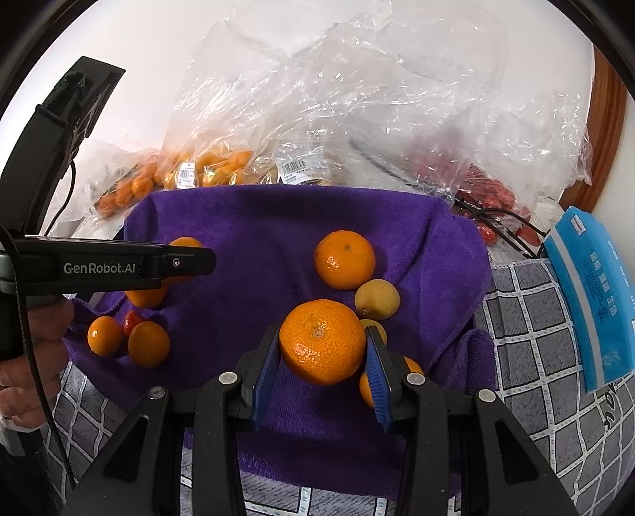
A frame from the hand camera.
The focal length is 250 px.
A grasp on the tangerine @ (322, 339) requires a jaw opening of about 4 centimetres.
Out of the yellowish fruit @ (378, 300) and the purple towel, closest to the camera is the purple towel.
Relative to the camera, the tangerine @ (322, 339) sits at a depth of 10 centimetres.
